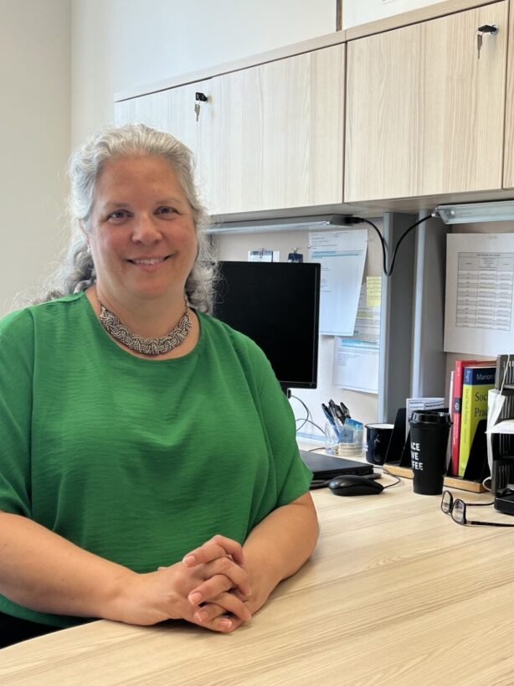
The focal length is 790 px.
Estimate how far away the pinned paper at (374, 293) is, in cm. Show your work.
Endpoints: (374, 276), (373, 307)
Actual size: about 9.0 cm
Apparent size = sqrt((374 - 373)^2 + (307 - 276)^2) = 31 px
Distance from the camera = focal length * actual size / apparent size = 790 * 9.0 / 31 = 229.4 cm
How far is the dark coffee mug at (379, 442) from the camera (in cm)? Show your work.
Endpoints: (379, 423), (379, 465)
Actual size: about 10.8 cm
Apparent size = 465 - 423 = 42 px
Distance from the camera = focal length * actual size / apparent size = 790 * 10.8 / 42 = 203.1 cm
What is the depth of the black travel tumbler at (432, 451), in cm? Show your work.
Endpoints: (429, 409), (429, 495)
Actual size: about 19.0 cm
Apparent size = 495 - 409 = 86 px
Distance from the camera = focal length * actual size / apparent size = 790 * 19.0 / 86 = 174.5 cm
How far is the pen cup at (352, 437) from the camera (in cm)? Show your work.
Endpoints: (350, 418), (350, 456)
Actual size: about 10.6 cm
Apparent size = 456 - 418 = 38 px
Distance from the camera = focal length * actual size / apparent size = 790 * 10.6 / 38 = 220.4 cm
